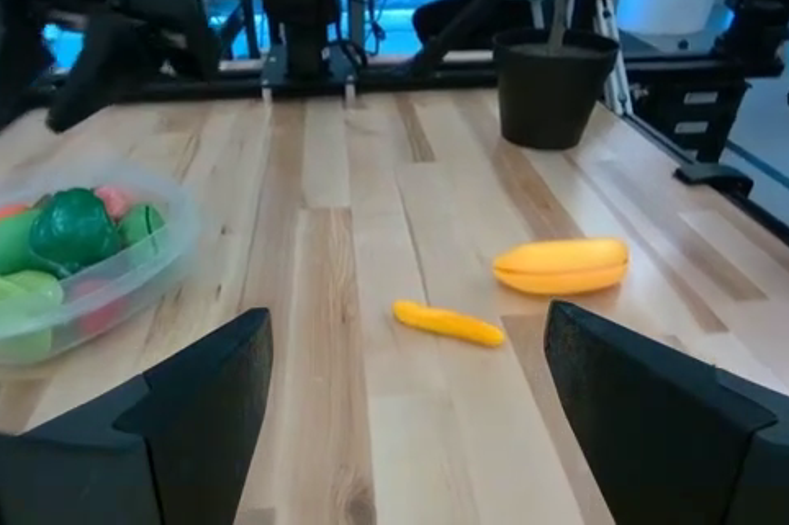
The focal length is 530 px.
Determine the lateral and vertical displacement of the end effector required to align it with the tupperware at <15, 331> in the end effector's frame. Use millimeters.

189 millimeters left / 85 millimeters down

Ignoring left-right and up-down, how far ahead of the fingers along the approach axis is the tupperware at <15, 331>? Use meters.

0.144 meters

